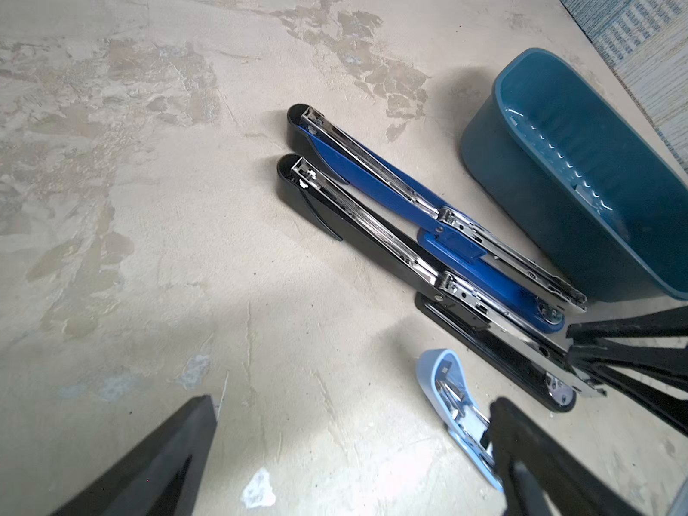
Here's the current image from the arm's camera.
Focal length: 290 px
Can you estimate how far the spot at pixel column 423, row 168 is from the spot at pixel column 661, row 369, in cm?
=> 20.7 centimetres
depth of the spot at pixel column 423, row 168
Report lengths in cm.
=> 27.7 centimetres
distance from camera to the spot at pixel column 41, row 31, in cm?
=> 20.4 centimetres
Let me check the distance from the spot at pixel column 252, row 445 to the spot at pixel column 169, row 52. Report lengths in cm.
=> 27.6 centimetres
